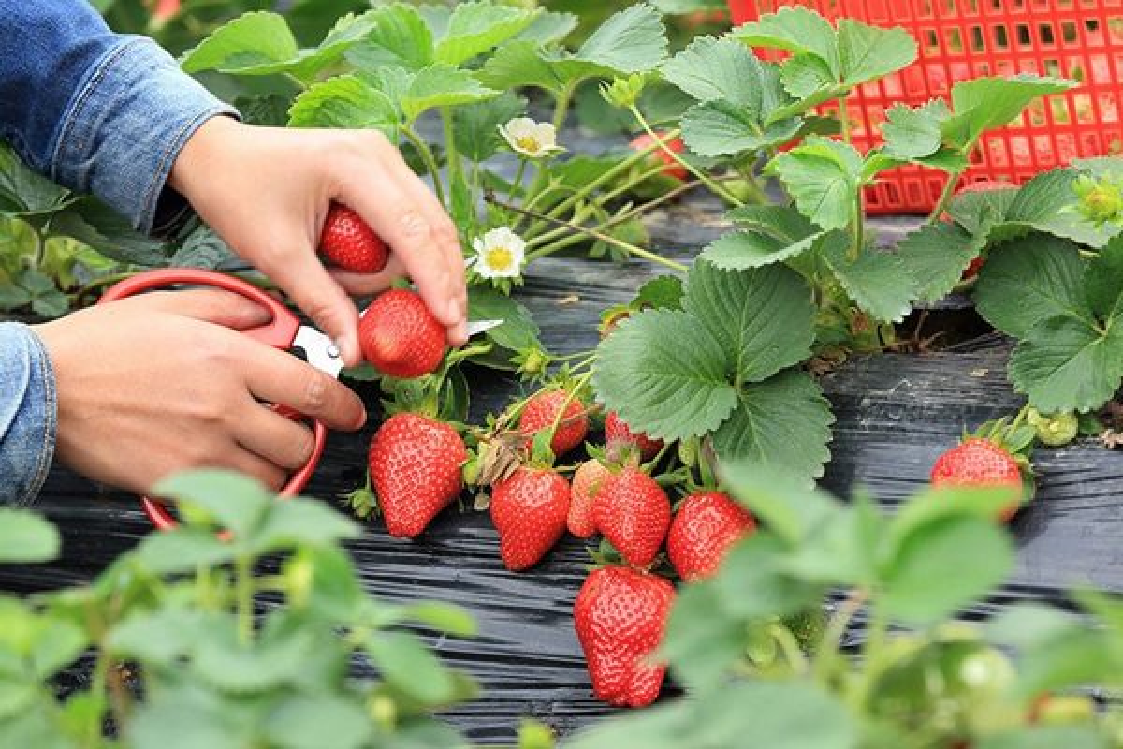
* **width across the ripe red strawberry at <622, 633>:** 3.1 cm.
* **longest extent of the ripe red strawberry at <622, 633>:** 4.8 cm.
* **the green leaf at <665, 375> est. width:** 5.3 cm.
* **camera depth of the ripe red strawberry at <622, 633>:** 90.5 cm.
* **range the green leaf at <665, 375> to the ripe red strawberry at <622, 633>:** 10.0 cm.
